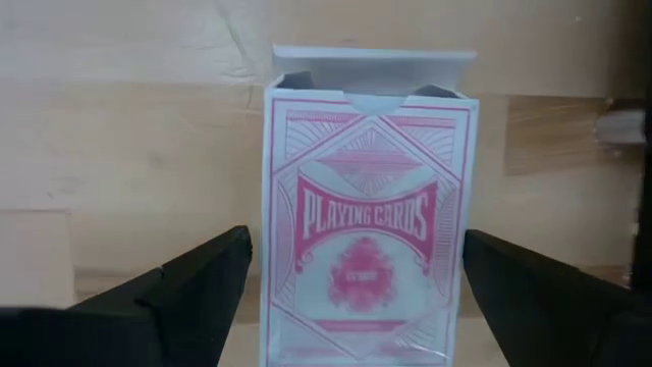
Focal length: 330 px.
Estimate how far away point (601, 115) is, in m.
0.13
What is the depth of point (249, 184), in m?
0.12
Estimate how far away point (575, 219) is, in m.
0.13
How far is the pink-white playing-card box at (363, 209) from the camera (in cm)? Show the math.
Actual size ≈ 6.2 cm
Edge pixels: (263, 206), (467, 213)
Apparent size = √((467 - 263)² + (213 - 206)²) = 204 px
Depth = focal length × actual size / apparent size = 330 × 6.2 / 204 = 10.0 cm
